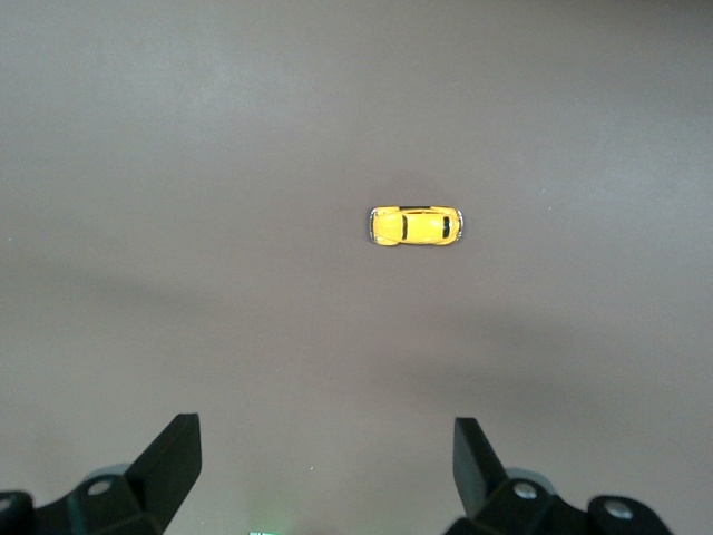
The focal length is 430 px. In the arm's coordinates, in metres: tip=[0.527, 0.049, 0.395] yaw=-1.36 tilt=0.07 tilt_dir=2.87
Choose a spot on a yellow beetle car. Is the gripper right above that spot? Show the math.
Yellow beetle car: pixel (417, 225)
Where the gripper would land: (357, 261)
Gap right in the image ≈ 0.073 m
Gap up in the image ≈ 0.048 m
Image right, in the arm's axes = (cos(yaw), sin(yaw)) = (cos(-1.36), sin(-1.36)) = (0.209, -0.978)
Image up, in the arm's axes = (-sin(yaw), cos(yaw)) = (0.978, 0.209)
Move = gap right × image right + gap up × image up = 0.073 × (0.209, -0.978) + 0.048 × (0.978, 0.209) = (0.062, -0.061) m
Target = tip + move = (0.527, 0.049) + (0.062, -0.061) = (0.589, -0.012) m
Length of the move = √(0.062² + (-0.061)²) = 0.087 m
Lined up (within 0.02 m)? 0.087 ≥ 0.02, so no
